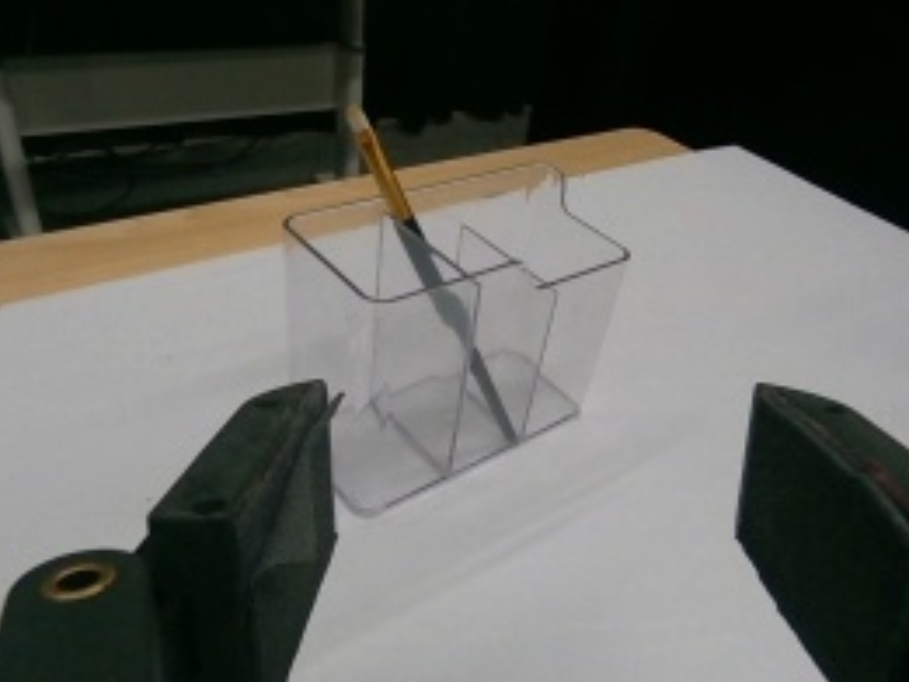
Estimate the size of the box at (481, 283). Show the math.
True span: about 14.1 cm
Edge pixels: (294, 377), (596, 226)
Span in the image = sqrt((596 - 294)^2 + (377 - 226)^2) = 338 px
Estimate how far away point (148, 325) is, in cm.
37.2
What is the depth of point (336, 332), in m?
0.26
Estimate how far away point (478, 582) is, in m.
0.28
